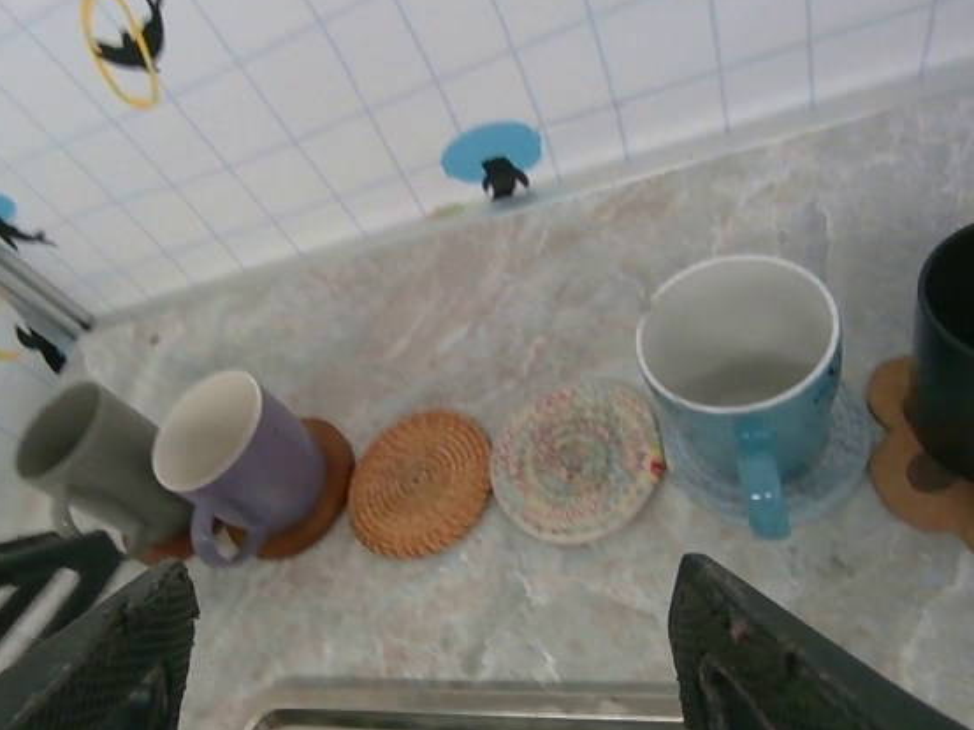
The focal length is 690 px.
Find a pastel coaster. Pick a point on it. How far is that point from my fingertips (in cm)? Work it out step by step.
Where the fingertips would meet: pixel (432, 595), depth ~ 9.5 cm
Pastel coaster: pixel (575, 459), depth ~ 41.1 cm
Forward = object depth - fingertip depth = 41.1 - 9.5 = 31.6 cm
Right of the fingertips ~ 9.2 cm
Down from the fingertips ~ 3.4 cm
Total distance = sqrt(forward**2 + right**2 + down**2) = sqrt(31.6**2 + 9.2**2 + 3.4**2) = 33.1 cm
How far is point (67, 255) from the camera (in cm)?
77.7
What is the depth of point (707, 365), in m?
0.358
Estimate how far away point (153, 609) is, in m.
0.082
